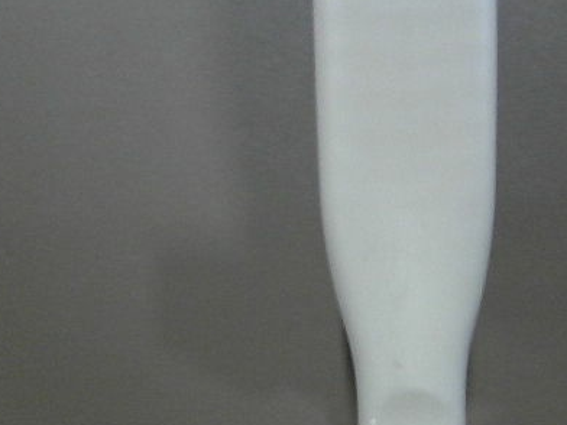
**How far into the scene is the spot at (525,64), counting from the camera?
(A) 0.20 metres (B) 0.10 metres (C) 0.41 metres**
(A) 0.20 metres

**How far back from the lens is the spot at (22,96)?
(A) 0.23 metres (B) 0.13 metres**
(A) 0.23 metres

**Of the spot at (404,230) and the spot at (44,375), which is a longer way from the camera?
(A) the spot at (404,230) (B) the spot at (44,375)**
(B) the spot at (44,375)

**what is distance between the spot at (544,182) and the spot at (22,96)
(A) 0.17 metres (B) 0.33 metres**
(A) 0.17 metres

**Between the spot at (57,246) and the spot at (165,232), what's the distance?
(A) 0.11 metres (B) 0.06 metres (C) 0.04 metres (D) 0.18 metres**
(C) 0.04 metres

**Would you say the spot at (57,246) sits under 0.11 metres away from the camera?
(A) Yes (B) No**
(B) No

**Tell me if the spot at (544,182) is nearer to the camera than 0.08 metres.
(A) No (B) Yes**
(A) No

